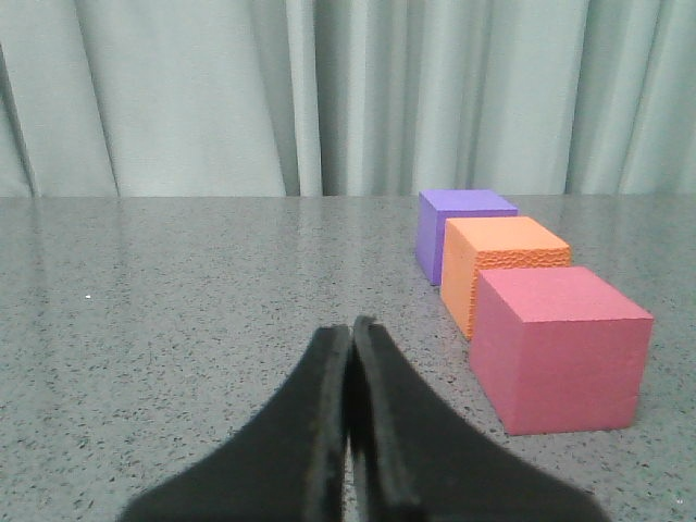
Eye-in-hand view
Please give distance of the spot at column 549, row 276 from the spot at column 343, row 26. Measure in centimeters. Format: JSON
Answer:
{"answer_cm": 43.7}
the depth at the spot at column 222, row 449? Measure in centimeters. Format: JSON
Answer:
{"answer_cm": 6.9}
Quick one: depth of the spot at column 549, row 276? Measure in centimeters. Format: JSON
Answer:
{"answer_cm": 27.4}
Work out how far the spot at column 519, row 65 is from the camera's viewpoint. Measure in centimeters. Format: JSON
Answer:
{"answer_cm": 63.2}
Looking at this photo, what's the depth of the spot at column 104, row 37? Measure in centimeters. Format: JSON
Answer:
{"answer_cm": 58.5}
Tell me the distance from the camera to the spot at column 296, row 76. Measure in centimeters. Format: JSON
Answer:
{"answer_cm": 60.7}
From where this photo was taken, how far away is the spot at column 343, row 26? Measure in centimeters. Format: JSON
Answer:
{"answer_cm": 60.8}
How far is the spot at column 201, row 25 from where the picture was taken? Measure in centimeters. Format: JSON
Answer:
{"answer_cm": 58.3}
